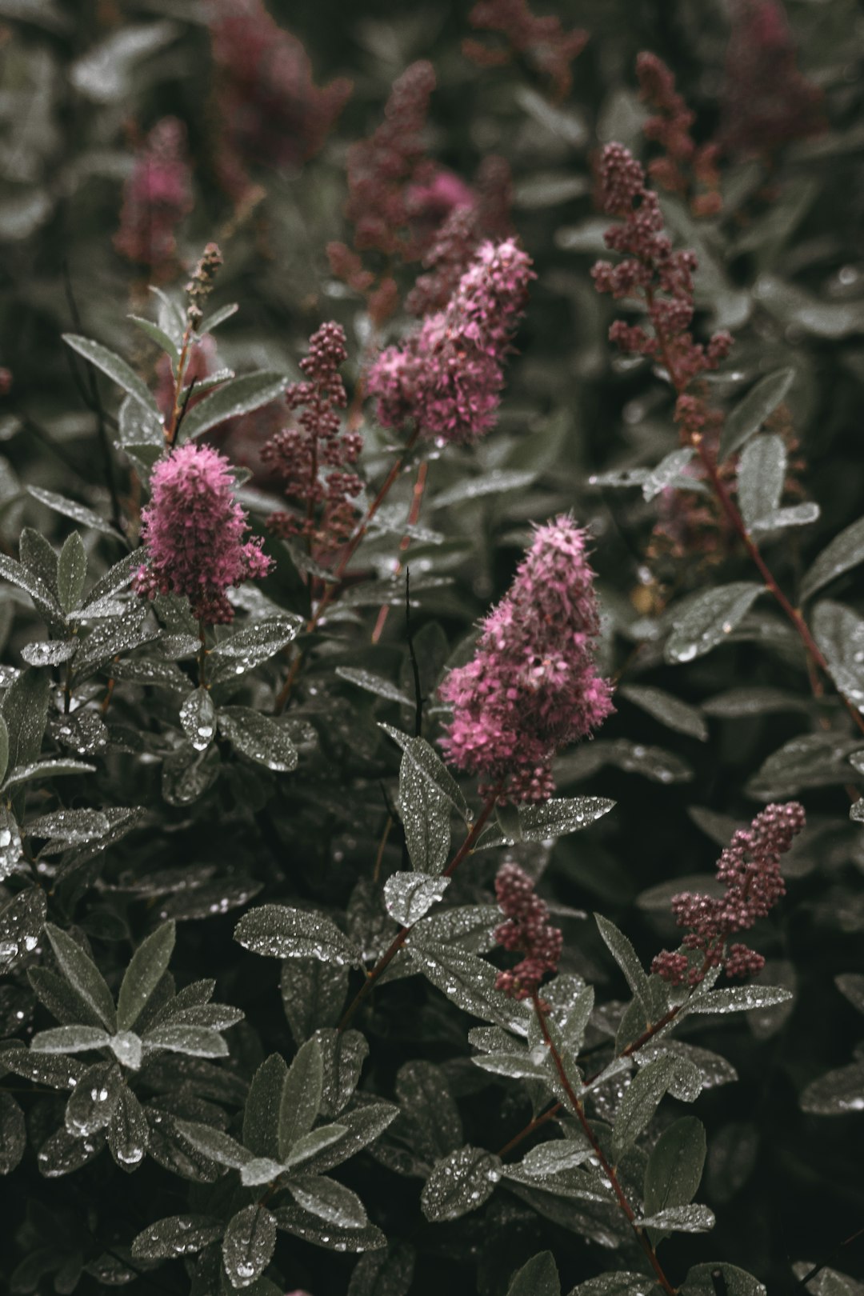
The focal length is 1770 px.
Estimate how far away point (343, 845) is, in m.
0.705
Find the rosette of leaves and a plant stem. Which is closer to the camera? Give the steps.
Rosette of leaves: at (280, 1166), depth ≈ 55.3 cm
Plant stem: at (341, 569), depth ≈ 70.7 cm
Compare the depths: 55.3 < 70.7
Closer: rosette of leaves
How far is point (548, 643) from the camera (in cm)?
56.6
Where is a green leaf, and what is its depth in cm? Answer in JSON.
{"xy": [295, 936], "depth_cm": 60.6}
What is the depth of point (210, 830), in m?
0.718
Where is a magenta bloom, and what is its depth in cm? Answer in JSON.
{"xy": [531, 671], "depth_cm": 56.1}
